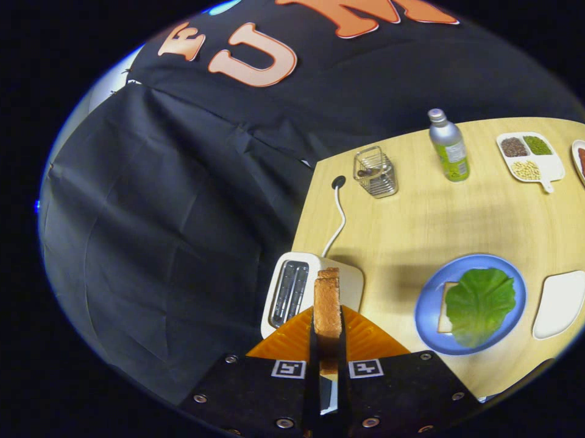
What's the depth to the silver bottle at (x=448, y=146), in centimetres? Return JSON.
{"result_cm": 23.8}
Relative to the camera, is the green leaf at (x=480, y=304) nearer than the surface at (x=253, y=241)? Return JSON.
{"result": true}
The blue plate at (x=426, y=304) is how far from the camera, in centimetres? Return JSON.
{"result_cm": 25.4}
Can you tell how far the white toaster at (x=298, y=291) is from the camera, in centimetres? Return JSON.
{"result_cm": 31.8}
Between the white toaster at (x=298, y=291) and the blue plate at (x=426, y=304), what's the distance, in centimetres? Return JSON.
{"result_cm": 22.7}
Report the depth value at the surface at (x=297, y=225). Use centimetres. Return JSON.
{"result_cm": 106.3}
